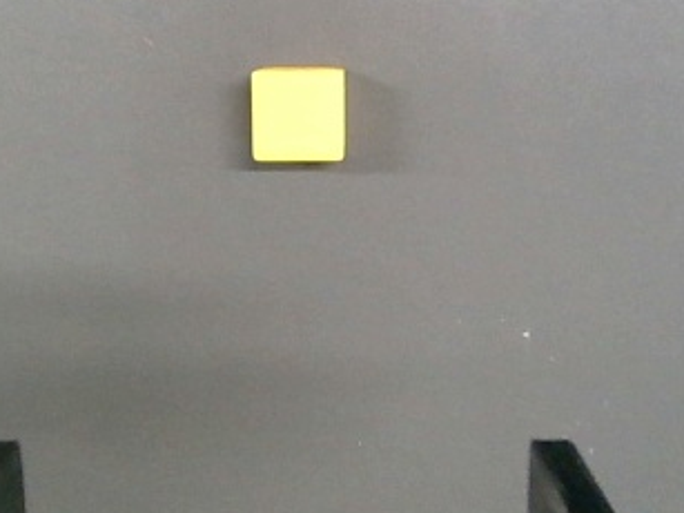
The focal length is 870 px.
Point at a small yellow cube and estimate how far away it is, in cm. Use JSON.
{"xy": [297, 101], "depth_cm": 46.7}
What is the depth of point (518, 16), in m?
0.506
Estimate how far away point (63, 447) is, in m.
0.549
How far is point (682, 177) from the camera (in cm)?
51.5
